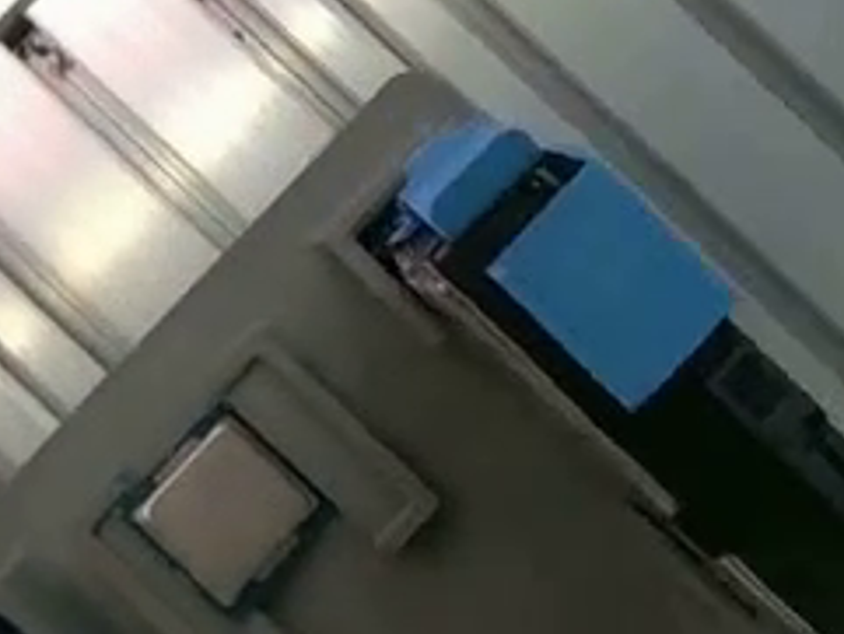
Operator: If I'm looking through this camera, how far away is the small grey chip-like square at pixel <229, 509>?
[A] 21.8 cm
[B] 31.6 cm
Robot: [B] 31.6 cm
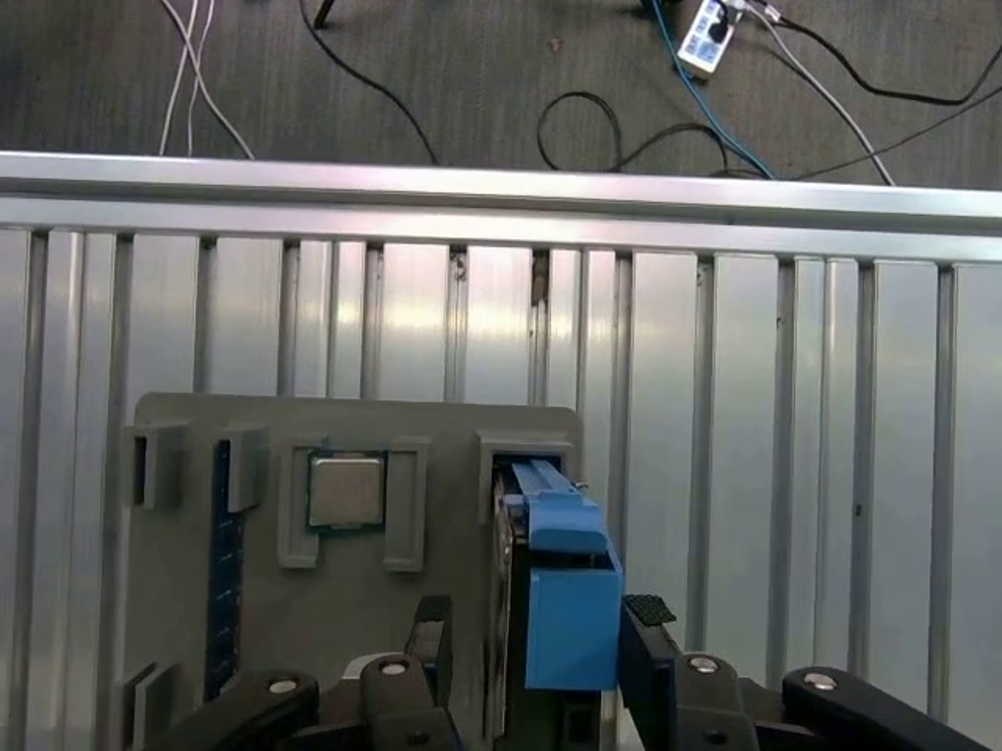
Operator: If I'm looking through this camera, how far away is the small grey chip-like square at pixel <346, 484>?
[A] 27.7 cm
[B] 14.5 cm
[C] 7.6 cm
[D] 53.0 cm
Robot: [A] 27.7 cm
